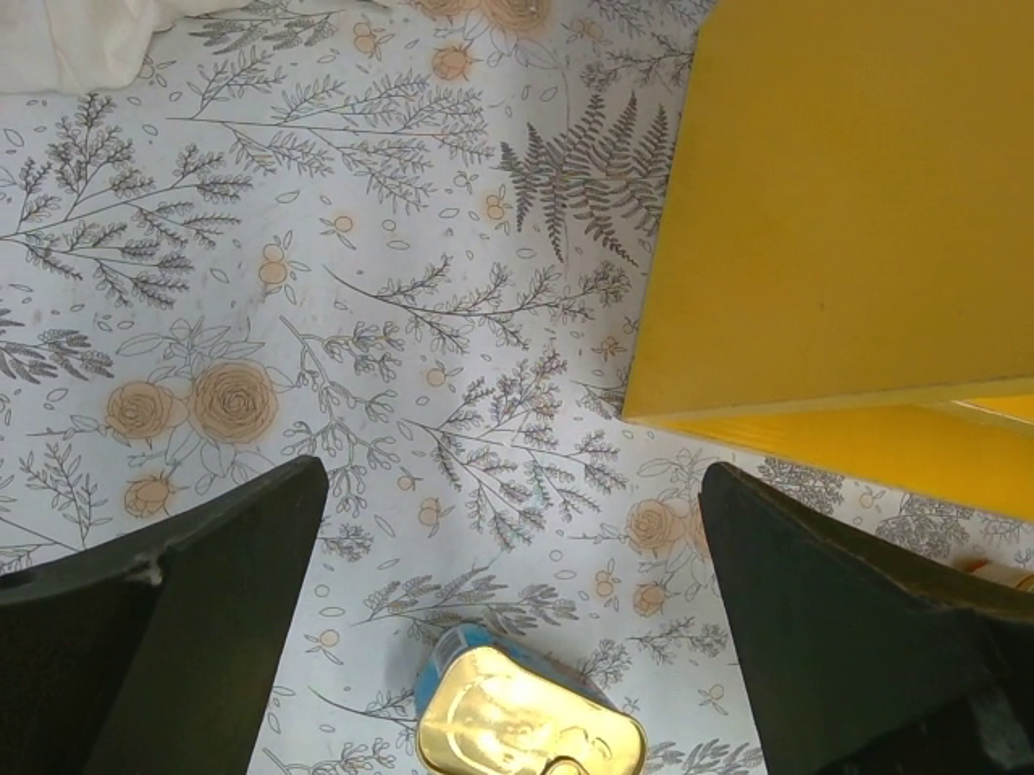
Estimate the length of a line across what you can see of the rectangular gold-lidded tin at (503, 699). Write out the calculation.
Actual span ≈ 8.4 cm
Edge pixels: (416, 699), (606, 699)
Span in the image = 606 - 416 = 190 px
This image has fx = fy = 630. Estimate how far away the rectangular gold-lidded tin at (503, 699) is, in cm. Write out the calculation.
Depth = focal length * actual span / span in the image = 630 * 8.4 / 190 = 27.9 cm
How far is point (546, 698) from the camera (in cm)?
26.9
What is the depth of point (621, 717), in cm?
27.6
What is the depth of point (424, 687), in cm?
28.0
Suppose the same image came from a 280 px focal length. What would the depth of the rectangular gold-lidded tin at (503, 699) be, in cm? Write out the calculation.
Depth = focal length * actual span / span in the image = 280 * 8.4 / 190 = 12.4 cm
